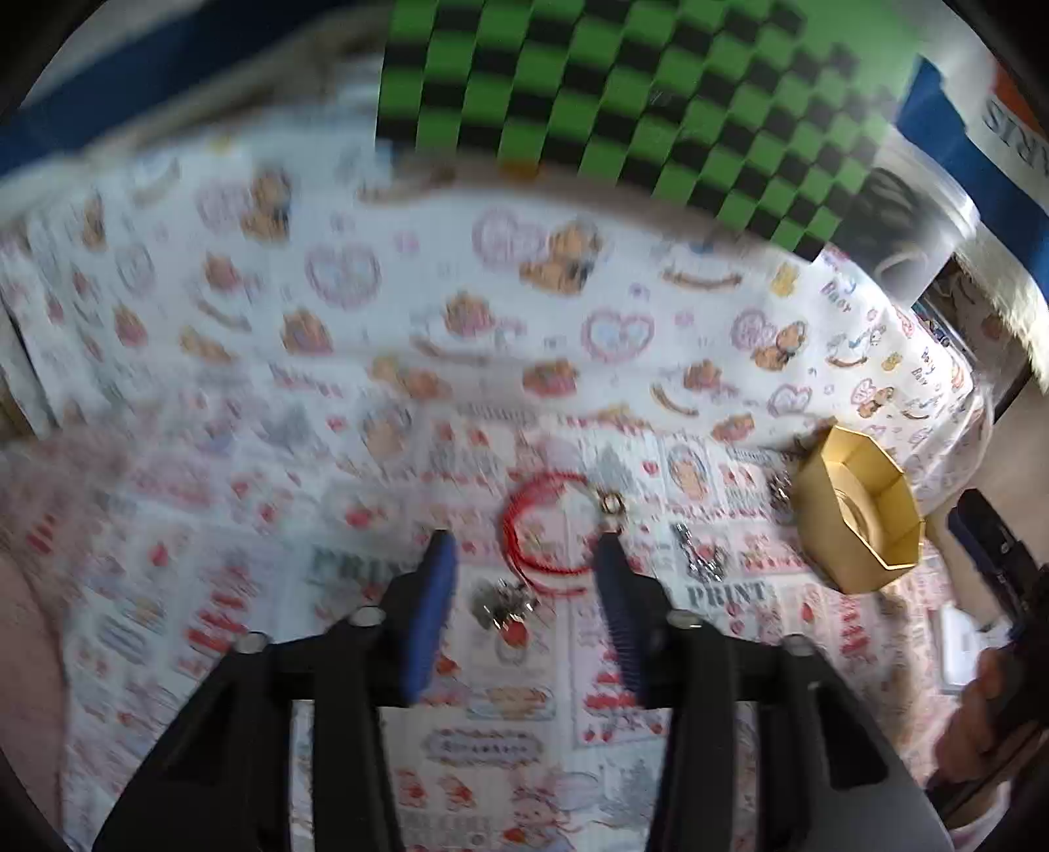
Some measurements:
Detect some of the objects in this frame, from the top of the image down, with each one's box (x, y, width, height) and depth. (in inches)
silver charm jewelry: [768, 471, 24, 42]; 9.4 in
red cord bracelet: [501, 471, 122, 126]; 7.6 in
silver charm jewelry: [671, 522, 57, 61]; 7.5 in
silver charm jewelry: [471, 580, 67, 51]; 6.1 in

